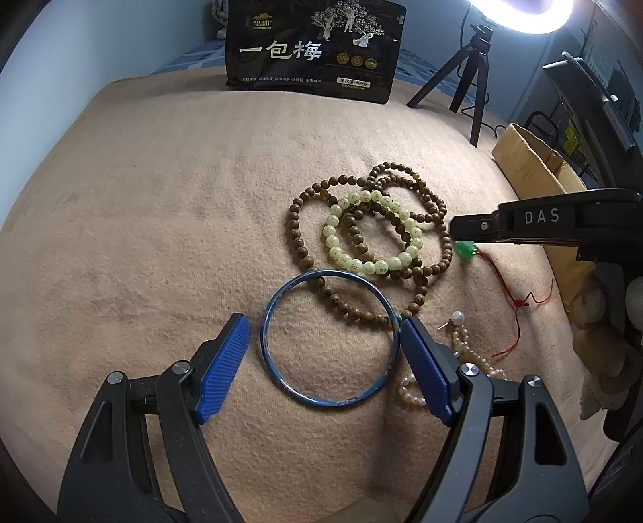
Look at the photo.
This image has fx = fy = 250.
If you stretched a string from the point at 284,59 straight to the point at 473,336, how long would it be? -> About 36.7 centimeters
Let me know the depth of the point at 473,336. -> About 12.7 centimeters
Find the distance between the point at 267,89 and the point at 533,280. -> About 38.5 centimeters
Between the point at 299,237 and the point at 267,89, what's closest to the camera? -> The point at 299,237
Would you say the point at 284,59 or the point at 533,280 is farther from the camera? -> The point at 284,59
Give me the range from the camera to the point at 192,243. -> About 13.5 centimeters
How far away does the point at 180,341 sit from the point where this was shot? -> About 10.4 centimeters
